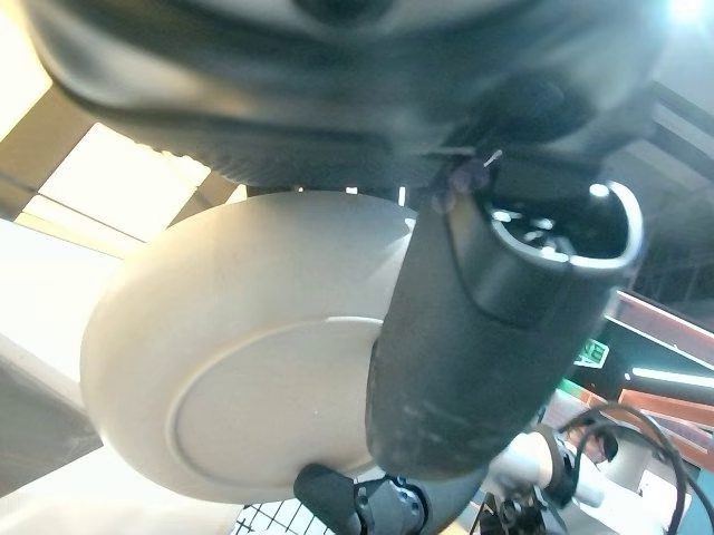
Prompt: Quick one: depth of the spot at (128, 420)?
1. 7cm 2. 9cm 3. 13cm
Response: 3.

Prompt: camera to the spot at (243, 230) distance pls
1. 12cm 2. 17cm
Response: 1.

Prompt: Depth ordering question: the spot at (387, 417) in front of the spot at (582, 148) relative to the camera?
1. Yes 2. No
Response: 2.

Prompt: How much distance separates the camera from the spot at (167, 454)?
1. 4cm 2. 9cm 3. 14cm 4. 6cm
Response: 3.

